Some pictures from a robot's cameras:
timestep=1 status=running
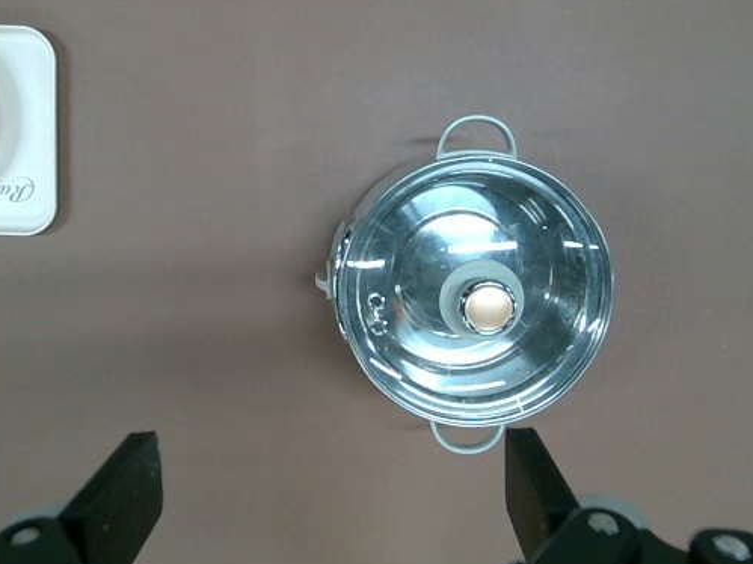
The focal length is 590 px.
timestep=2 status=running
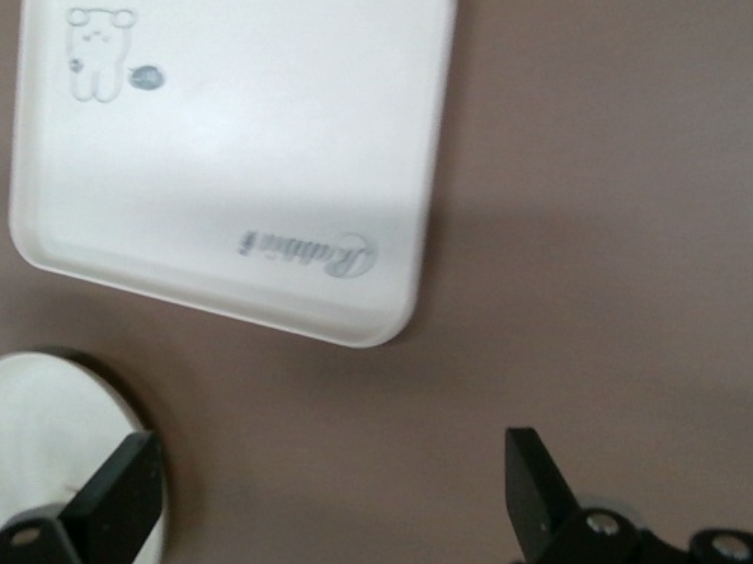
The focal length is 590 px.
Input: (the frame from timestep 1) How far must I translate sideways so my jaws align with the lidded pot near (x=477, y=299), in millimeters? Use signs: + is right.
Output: +96
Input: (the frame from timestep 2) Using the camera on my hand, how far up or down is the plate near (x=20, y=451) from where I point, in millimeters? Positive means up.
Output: -142
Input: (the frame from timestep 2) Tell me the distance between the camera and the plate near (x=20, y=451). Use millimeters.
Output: 439
